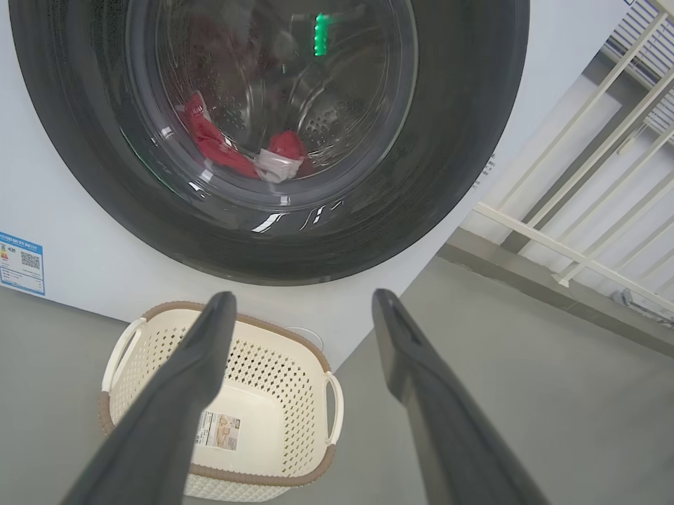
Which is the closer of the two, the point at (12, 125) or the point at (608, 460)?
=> point at (12, 125)
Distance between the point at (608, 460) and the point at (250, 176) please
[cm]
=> 113.5
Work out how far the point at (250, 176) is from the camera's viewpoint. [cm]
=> 48.6
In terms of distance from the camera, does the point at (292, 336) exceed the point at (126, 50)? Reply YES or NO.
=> YES.
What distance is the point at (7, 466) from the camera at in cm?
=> 36.3
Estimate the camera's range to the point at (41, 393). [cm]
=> 43.6
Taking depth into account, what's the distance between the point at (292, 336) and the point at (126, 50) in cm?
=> 43.8
